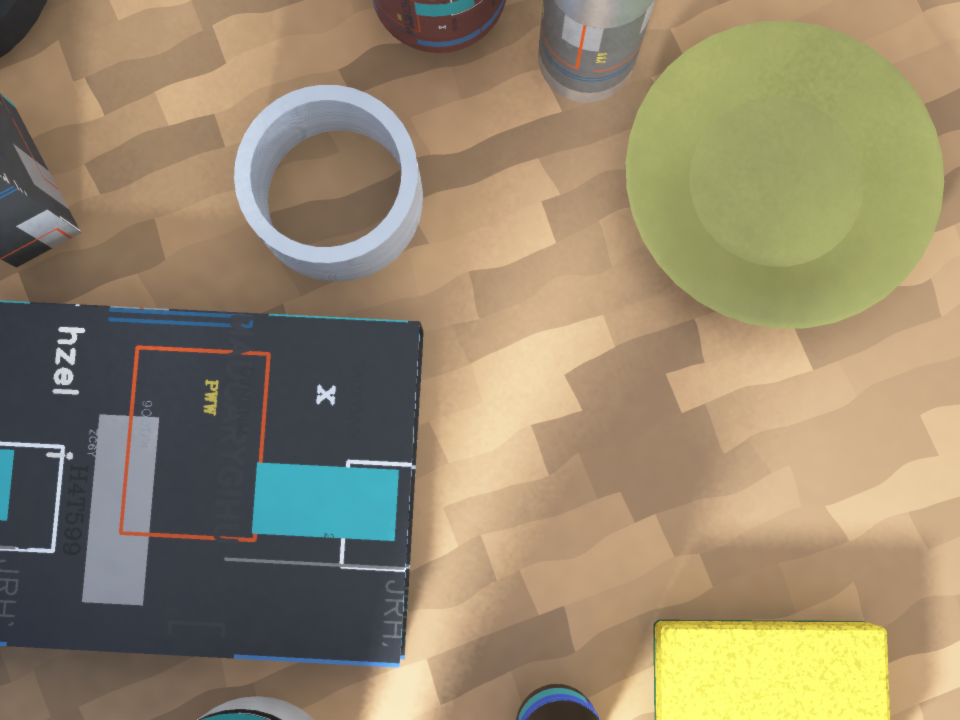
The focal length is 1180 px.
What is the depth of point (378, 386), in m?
0.591
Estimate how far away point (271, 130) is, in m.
0.601
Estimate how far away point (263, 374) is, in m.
0.593
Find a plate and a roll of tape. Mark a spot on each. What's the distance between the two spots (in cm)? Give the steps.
Plate: pixel (784, 174), depth ≈ 63.4 cm
Roll of tape: pixel (301, 125), depth ≈ 62.2 cm
Difference in the image plane ≈ 25.9 cm
Depth difference = 63.4 - 62.2 = 1.2 cm
Distance = sqrt(difference in the image plane^2 + depth difference^2) = sqrt(25.9^2 + 1.2^2) = 25.9 cm
